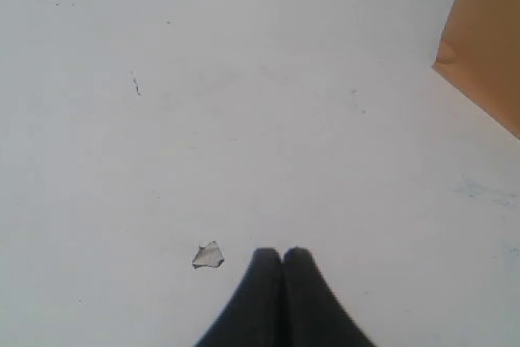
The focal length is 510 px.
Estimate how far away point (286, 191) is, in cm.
41.1
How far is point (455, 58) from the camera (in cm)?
54.7
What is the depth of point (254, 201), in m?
0.400
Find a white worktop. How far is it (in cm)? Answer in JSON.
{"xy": [153, 131], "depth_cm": 45.2}
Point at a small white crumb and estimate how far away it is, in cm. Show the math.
Position in the image: (209, 256)
Endpoints: (195, 255), (223, 254)
Span in pixels = sqrt((223 - 195)^2 + (255 - 254)^2) = 28 px
Actual span ≈ 1.9 cm
Distance = focal length * actual span / span in pixels = 510 * 1.9 / 28 = 34.6 cm
